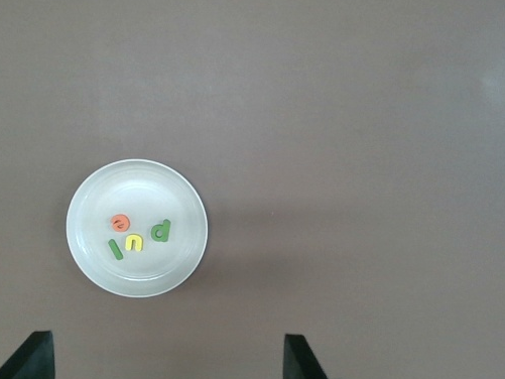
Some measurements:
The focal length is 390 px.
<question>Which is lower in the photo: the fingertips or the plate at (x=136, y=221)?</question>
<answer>In the photo, the fingertips appear lower than the plate at (x=136, y=221).</answer>
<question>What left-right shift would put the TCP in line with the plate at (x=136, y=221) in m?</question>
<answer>That's 0.074m to the left.</answer>
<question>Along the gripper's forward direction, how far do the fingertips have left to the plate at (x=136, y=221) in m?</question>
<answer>Still 0.402m.</answer>
